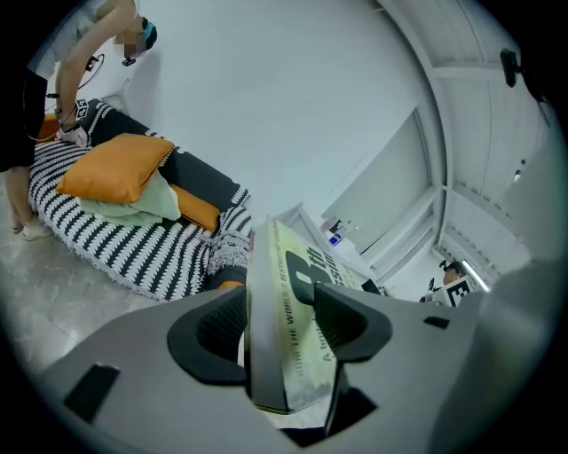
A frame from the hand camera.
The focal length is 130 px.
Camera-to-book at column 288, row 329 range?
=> 7.4 centimeters.
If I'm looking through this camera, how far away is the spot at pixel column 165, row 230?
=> 51.6 centimeters.
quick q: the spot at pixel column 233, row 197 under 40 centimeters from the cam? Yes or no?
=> No.
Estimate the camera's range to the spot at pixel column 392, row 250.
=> 248.0 centimeters.
